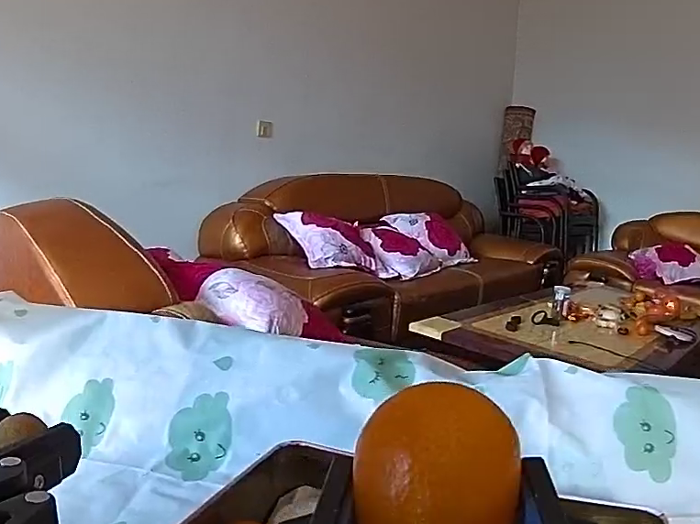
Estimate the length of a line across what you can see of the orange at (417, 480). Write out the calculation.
Actual size ≈ 3.1 cm
Edge pixels: (353, 480), (519, 480)
Size in pixels = 519 - 353 = 166 px
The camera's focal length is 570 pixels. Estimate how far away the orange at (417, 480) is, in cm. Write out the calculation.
Depth = focal length × actual size / size in pixels = 570 × 3.1 / 166 = 10.6 cm
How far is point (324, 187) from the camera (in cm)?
296.4
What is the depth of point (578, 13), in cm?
414.5
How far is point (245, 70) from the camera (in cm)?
259.8
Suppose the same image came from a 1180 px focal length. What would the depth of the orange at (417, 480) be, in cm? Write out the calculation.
Depth = focal length × actual size / size in pixels = 1180 × 3.1 / 166 = 22.0 cm
